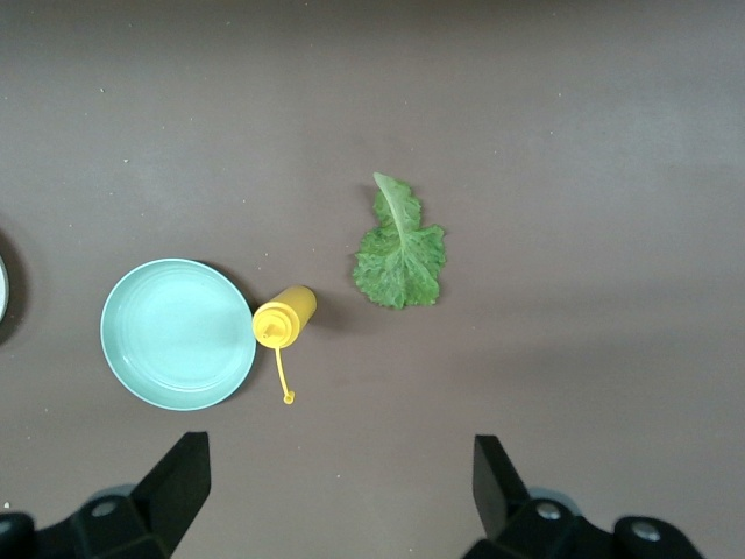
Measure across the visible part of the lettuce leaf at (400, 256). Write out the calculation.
True size: about 14.1 cm
Opposite edges: (389, 307), (415, 197)
Apparent size = sqrt((415 - 389)^2 + (307 - 197)^2) = 113 px
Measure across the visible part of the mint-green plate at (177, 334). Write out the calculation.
True size: about 19.6 cm
Opposite edges: (165, 260), (189, 409)
Apparent size = sqrt((189 - 165)^2 + (409 - 260)^2) = 151 px
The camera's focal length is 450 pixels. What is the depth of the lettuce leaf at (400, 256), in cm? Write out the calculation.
Depth = focal length * true size / apparent size = 450 * 14.1 / 113 = 56.2 cm
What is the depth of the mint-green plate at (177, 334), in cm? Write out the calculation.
Depth = focal length * true size / apparent size = 450 * 19.6 / 151 = 58.4 cm
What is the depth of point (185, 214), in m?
0.572
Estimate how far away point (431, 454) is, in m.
0.614
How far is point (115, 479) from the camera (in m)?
0.624
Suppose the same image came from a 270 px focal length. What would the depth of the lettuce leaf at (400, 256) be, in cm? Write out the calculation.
Depth = focal length * true size / apparent size = 270 * 14.1 / 113 = 33.7 cm
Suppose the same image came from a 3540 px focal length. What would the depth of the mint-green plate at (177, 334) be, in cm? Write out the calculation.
Depth = focal length * true size / apparent size = 3540 * 19.6 / 151 = 459.5 cm
